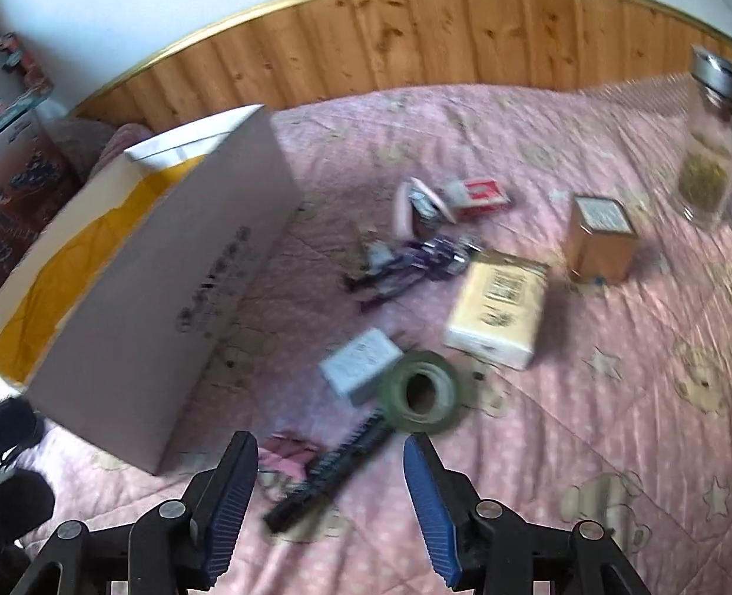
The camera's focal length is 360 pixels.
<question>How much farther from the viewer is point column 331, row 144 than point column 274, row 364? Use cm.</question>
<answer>22.2</answer>
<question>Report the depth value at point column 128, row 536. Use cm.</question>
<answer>5.5</answer>
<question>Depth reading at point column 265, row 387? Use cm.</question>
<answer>23.5</answer>
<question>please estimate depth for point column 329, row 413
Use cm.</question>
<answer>21.4</answer>
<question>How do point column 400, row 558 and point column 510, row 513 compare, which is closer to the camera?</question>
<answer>point column 510, row 513</answer>
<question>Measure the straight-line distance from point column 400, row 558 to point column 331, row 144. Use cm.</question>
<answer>47.4</answer>
